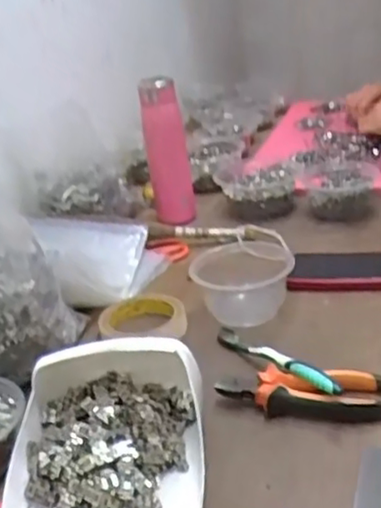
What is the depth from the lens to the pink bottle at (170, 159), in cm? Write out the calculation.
Edges: (155, 77), (178, 224)
True size across the line of sight: about 22.9 cm
Size in pixels = sqrt((178 - 155)^2 + (224 - 77)^2) = 149 px
Focal length: about 660 px
Depth = focal length * true size / size in pixels = 660 * 22.9 / 149 = 101.4 cm
